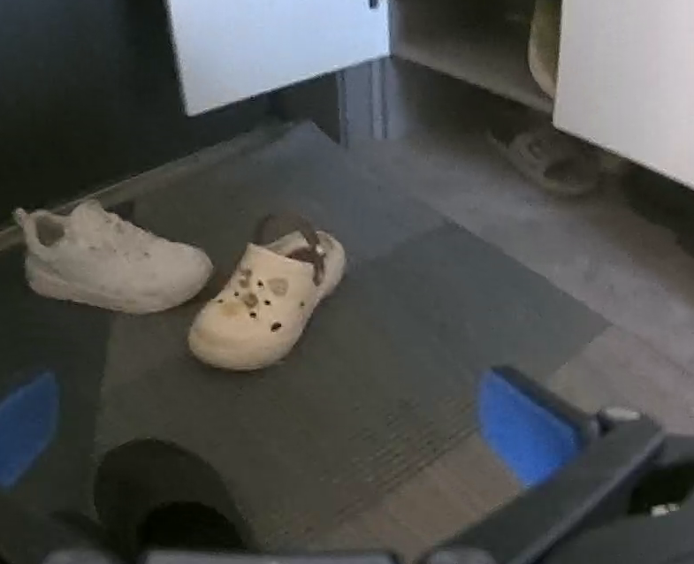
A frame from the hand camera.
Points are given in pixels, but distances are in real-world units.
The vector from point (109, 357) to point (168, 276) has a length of 13.4 cm.
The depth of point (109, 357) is 78.8 cm.
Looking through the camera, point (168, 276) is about 84.1 cm away.
